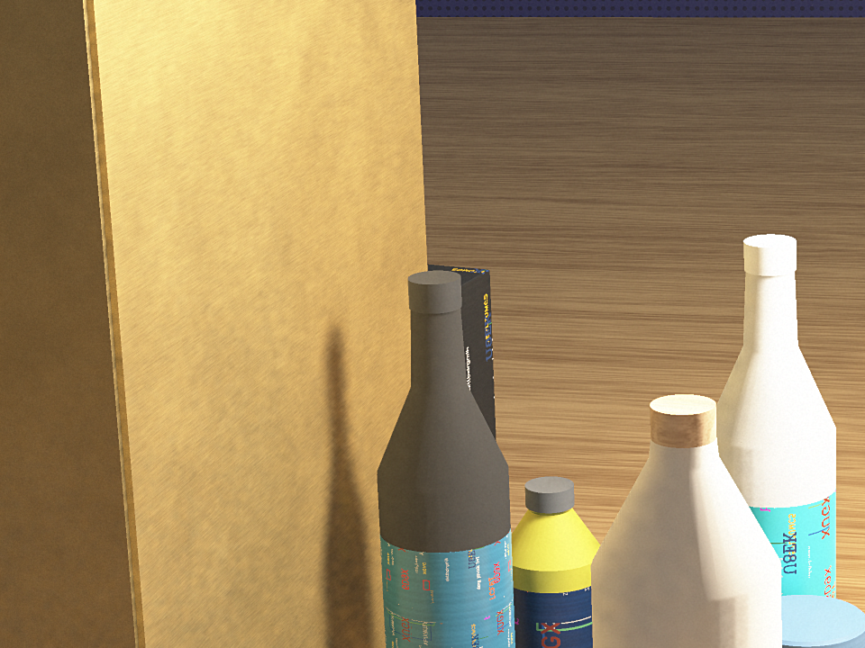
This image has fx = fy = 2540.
is point (466, 132) nearer to camera compared to the bottle at (552, 569) Answer: no
What's the as-the-crow-flies distance from point (557, 231) to the bottle at (552, 569)? Measure in feet. Roughly is fine. Answer: approx. 4 ft
i need the depth for point (241, 621)
Measure in feet. Roughly is fine. Answer: approx. 4 ft
how far away is point (672, 115) from point (523, 607)
Measure in feet. Roughly is fine. Answer: approx. 6 ft
Range to point (56, 295)? Measure in feet. Roughly is fine. Answer: approx. 4 ft
Find the distance between point (557, 231) and the camera. Measure in feet. Roughly is fine. Answer: approx. 9 ft
How far does the camera sit from point (511, 606)? Measure in feet. Roughly is fine. Answer: approx. 5 ft
